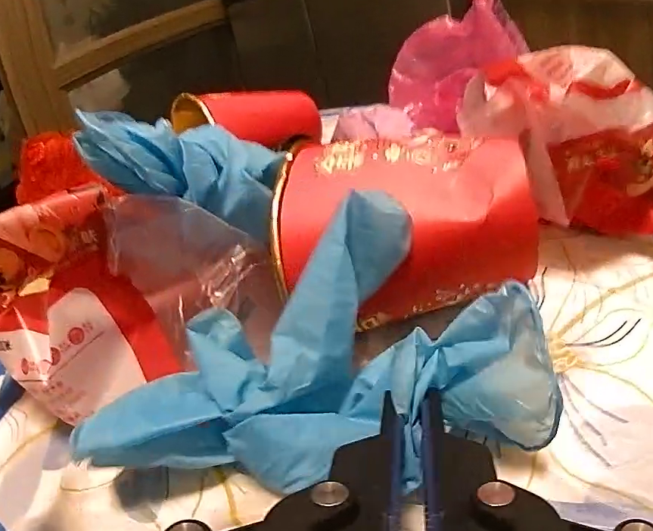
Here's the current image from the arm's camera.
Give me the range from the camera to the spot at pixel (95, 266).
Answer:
The depth of the spot at pixel (95, 266) is 152 mm.
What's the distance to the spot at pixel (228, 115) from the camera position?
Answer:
Seen from the camera, the spot at pixel (228, 115) lies at a depth of 252 mm.
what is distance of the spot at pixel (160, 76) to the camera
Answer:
From where the picture was taken, the spot at pixel (160, 76) is about 1161 mm away.
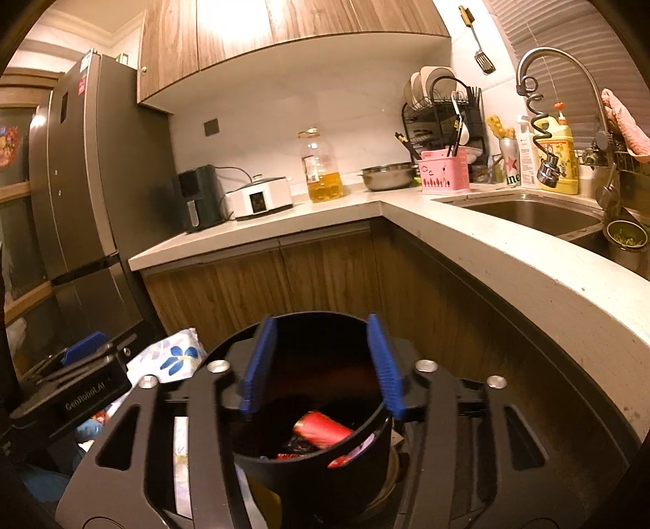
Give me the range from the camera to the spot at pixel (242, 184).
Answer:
The depth of the spot at pixel (242, 184) is 1216 mm.
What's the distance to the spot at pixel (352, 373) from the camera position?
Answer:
Seen from the camera, the spot at pixel (352, 373) lies at a depth of 326 mm.
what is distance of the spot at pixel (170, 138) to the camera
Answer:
From where the picture was taken, the spot at pixel (170, 138) is about 1112 mm away.
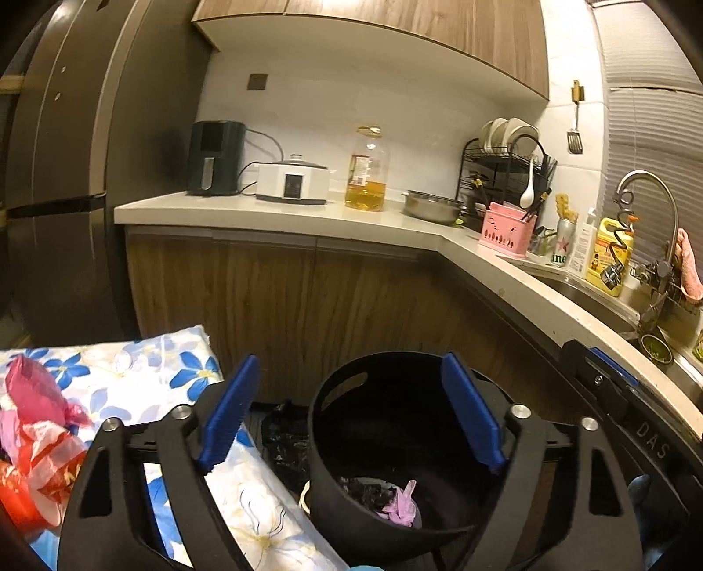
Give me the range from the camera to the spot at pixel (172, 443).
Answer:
The depth of the spot at pixel (172, 443) is 57 mm.
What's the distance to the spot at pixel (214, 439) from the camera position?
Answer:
Seen from the camera, the spot at pixel (214, 439) lies at a depth of 66 mm.
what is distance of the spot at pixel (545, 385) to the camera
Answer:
From where the picture was taken, the spot at pixel (545, 385) is about 332 mm away.
